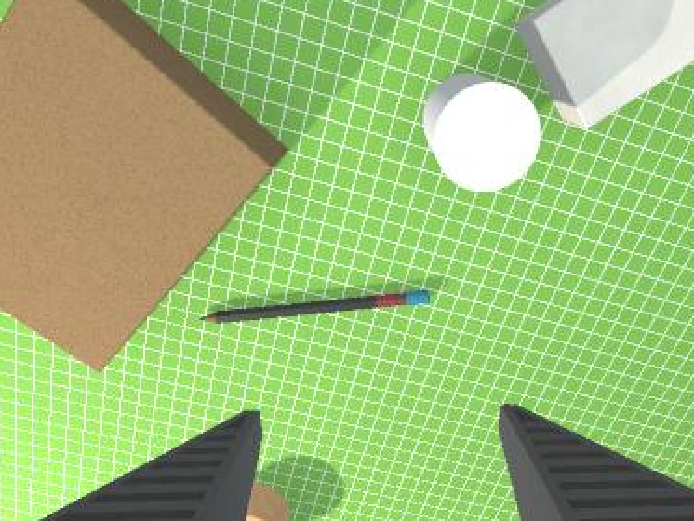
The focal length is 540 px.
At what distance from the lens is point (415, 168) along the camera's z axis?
0.268 meters

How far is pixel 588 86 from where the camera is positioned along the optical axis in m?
0.216

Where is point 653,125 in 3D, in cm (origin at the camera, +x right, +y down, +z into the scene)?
(14.7, -6.3, 25.3)

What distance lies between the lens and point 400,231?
28.0cm

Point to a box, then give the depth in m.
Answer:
(80, 168), 0.233 m

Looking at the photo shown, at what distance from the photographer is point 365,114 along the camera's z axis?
0.854 ft

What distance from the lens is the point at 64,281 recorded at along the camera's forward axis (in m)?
0.252

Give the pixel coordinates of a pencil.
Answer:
(319,307)

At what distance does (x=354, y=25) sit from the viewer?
0.811 ft

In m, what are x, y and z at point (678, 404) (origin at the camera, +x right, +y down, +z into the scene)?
(0.200, 0.087, 0.307)

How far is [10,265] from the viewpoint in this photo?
251mm

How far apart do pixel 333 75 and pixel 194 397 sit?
0.199 m

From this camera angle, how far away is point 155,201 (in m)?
0.236

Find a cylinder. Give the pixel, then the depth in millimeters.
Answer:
(480, 131), 200 millimeters
